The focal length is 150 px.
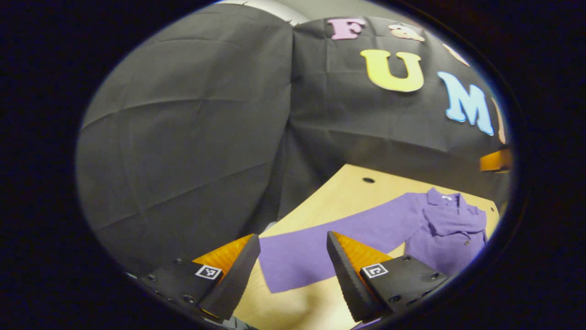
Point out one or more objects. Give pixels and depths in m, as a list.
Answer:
- table [320,206]: 0.385 m
- outstretched sleeve [295,265]: 0.199 m

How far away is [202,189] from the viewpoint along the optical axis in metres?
0.598

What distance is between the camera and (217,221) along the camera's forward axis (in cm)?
67.7

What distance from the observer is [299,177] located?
43.00 inches

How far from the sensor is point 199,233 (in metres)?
0.577

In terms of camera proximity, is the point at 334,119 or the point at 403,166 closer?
the point at 403,166

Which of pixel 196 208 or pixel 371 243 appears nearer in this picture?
pixel 371 243

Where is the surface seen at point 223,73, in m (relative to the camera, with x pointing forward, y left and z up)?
(0.552, 0.364, 0.563)

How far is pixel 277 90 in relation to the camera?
874 millimetres

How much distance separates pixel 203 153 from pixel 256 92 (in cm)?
49.9

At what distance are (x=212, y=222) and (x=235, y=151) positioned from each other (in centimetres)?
45.0

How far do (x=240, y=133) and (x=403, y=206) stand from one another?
816 millimetres

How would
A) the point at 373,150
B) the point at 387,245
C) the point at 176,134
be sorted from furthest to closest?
the point at 373,150 > the point at 176,134 > the point at 387,245

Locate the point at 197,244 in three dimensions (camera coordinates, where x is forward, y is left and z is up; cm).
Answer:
(55.6, 51.4, -46.9)

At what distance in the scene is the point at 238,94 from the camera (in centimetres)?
66.6

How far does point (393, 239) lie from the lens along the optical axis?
23.5cm

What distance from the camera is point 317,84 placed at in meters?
0.827

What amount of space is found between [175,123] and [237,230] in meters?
0.759
